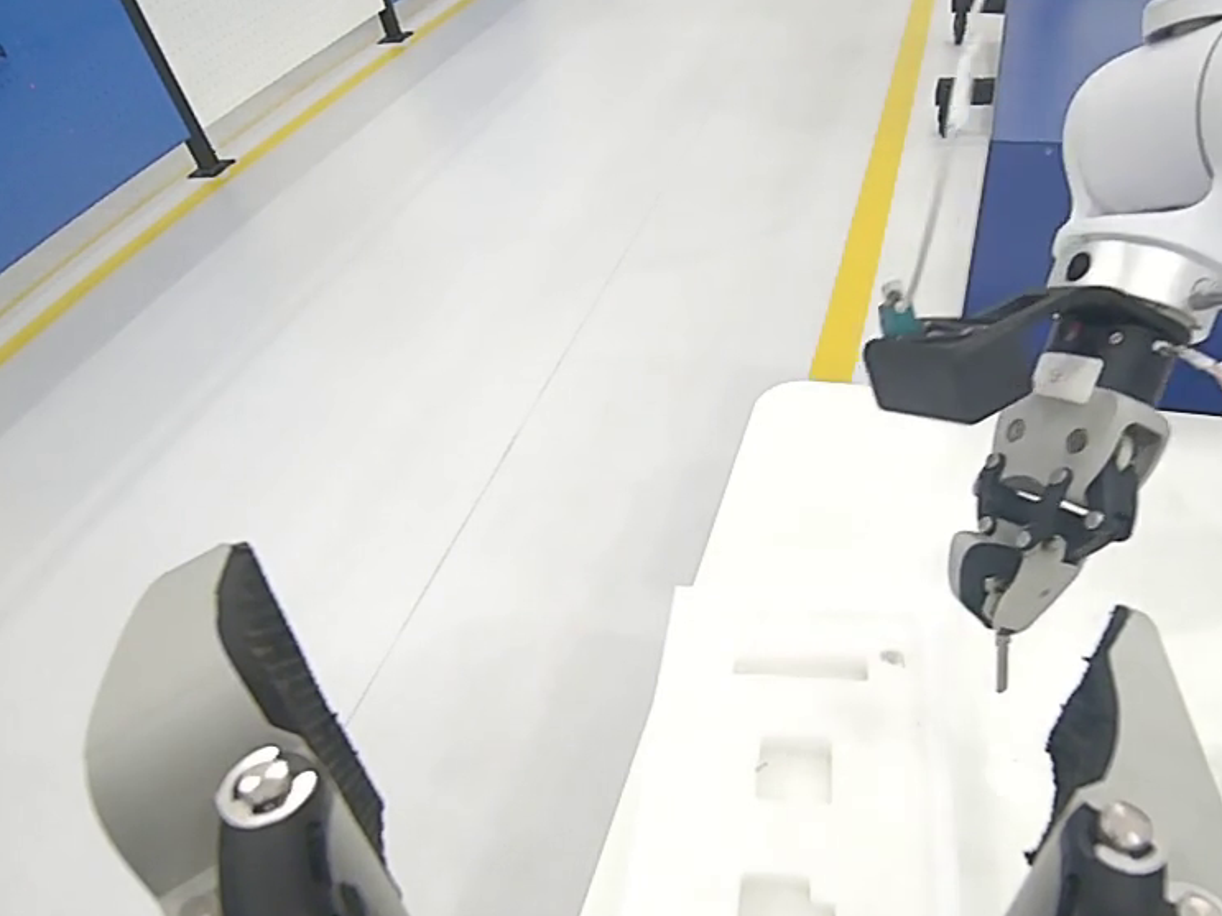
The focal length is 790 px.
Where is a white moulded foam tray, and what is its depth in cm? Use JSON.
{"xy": [793, 857], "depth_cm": 48.4}
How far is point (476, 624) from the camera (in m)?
1.415
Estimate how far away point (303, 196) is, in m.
2.700
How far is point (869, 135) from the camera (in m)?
2.541
